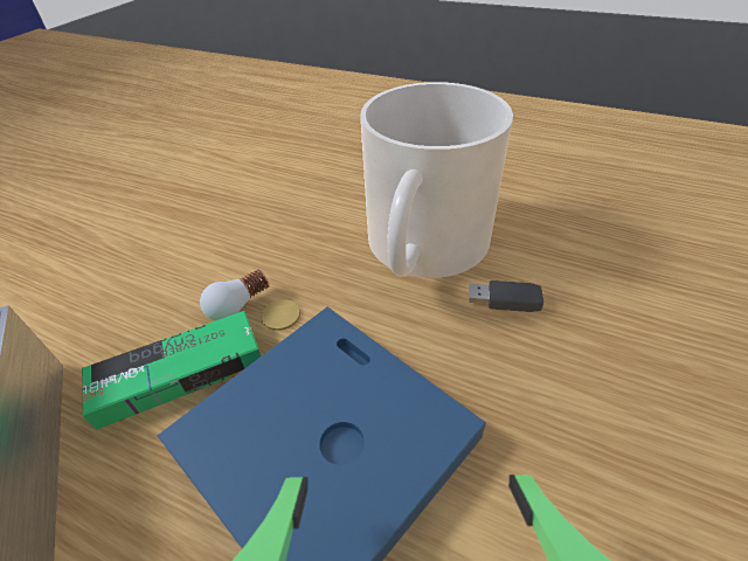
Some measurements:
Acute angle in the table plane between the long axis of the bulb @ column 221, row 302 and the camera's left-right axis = 41°
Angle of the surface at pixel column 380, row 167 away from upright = 0°
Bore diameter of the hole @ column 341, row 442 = 20 millimetres
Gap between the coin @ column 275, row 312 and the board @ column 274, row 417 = 15 millimetres
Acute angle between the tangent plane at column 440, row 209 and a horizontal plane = 90°
